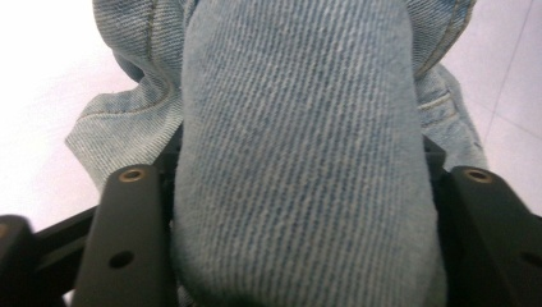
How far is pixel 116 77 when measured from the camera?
0.16 meters

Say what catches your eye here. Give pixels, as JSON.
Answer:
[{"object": "denim", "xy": [301, 128]}]

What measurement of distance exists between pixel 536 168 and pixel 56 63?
31.3 centimetres

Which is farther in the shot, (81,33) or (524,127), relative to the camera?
(524,127)

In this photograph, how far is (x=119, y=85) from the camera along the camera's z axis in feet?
0.54

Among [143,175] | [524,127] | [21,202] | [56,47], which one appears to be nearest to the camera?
[143,175]

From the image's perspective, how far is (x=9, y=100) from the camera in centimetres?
15.3

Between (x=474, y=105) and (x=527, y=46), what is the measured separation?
7.9cm

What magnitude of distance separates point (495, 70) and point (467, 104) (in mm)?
42

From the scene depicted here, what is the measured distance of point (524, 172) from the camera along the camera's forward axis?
7.28 inches

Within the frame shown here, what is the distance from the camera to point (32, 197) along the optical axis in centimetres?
14.2

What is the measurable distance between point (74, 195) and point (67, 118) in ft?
0.14

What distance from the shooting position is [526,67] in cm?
21.1

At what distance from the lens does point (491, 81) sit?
0.665 ft

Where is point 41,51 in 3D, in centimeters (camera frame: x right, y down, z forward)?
(-13.6, -6.0, 16.2)

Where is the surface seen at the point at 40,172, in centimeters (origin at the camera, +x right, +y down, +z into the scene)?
(-12.2, 1.0, 14.5)

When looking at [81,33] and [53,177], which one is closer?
[53,177]

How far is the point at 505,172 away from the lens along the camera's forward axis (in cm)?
18.3
